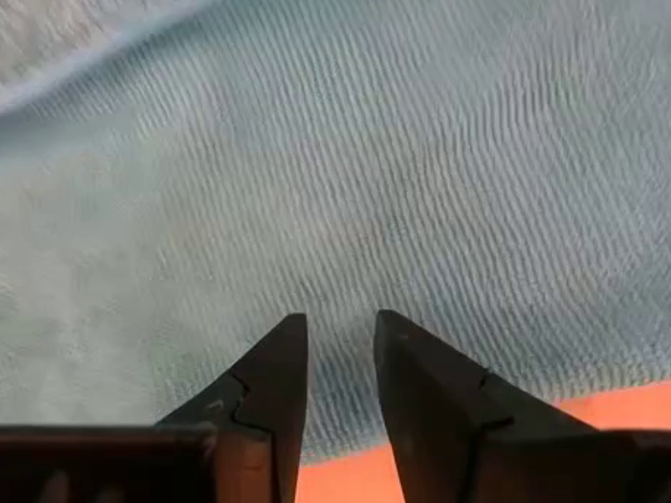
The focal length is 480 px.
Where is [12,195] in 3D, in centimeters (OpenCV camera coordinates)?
(-9.3, -1.6, 12.8)

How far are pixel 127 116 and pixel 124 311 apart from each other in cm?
5.4

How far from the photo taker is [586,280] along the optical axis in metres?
0.118

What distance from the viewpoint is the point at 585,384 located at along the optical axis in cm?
11.7

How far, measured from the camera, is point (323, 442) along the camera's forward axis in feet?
0.392

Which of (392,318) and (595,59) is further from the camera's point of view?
(595,59)

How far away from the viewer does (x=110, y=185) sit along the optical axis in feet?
0.415

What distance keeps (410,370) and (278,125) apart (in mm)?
75

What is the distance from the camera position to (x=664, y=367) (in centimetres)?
11.7

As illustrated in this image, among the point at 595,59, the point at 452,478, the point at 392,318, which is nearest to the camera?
the point at 452,478

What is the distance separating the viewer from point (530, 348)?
118mm

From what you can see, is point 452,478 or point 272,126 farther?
point 272,126

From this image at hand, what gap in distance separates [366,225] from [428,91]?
37 millimetres

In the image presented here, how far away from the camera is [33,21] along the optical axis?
0.407 ft

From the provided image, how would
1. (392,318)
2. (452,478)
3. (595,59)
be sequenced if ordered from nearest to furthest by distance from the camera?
(452,478), (392,318), (595,59)

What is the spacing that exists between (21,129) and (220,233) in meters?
0.067

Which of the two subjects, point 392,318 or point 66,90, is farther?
point 66,90

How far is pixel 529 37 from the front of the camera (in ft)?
0.402

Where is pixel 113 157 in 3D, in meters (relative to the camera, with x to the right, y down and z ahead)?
(-0.062, -0.026, 0.127)

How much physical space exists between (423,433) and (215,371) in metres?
0.066

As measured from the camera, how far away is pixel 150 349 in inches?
4.90

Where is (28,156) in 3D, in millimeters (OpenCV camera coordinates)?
(-88, -27, 128)

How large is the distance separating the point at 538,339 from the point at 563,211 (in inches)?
1.24
